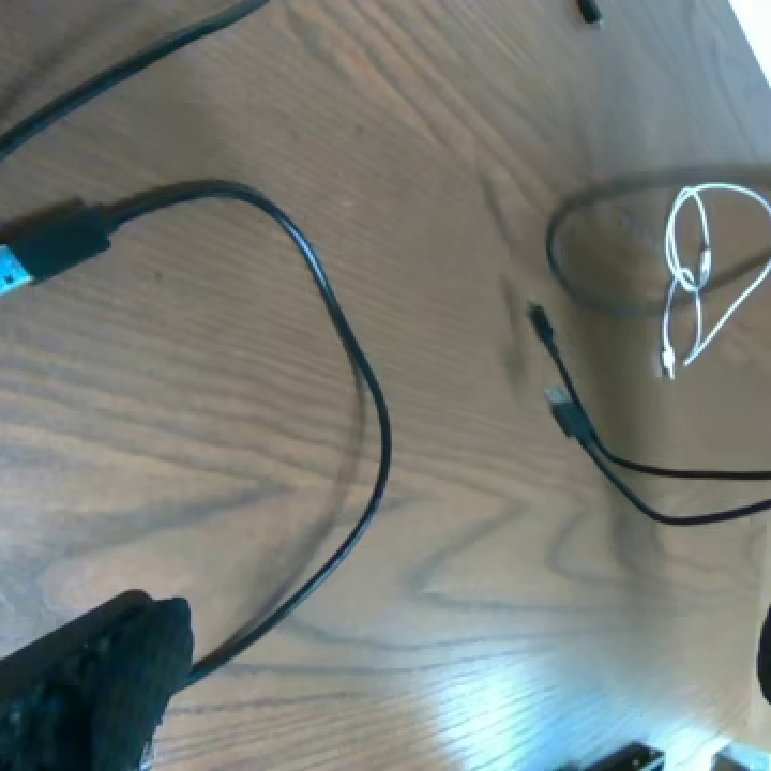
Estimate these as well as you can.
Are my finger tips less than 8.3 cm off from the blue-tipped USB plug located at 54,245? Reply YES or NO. NO.
